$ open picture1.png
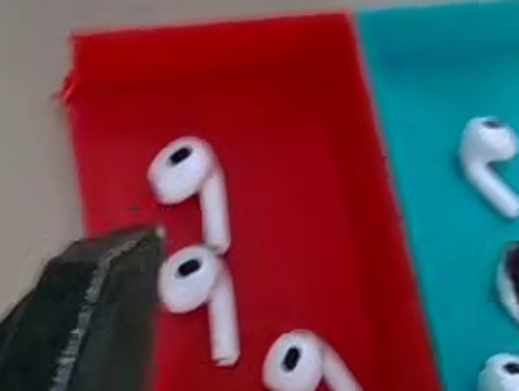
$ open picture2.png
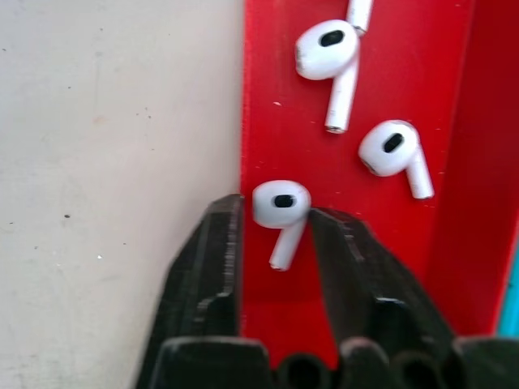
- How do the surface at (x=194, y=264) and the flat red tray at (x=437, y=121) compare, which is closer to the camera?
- the surface at (x=194, y=264)
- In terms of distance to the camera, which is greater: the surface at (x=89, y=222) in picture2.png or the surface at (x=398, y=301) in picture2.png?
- the surface at (x=89, y=222) in picture2.png
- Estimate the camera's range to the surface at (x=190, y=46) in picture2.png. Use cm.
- 10.1 centimeters
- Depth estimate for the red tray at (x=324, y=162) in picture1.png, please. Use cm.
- 20.9 centimeters
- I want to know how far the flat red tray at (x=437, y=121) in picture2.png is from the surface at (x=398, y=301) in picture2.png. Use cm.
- 7.4 centimeters
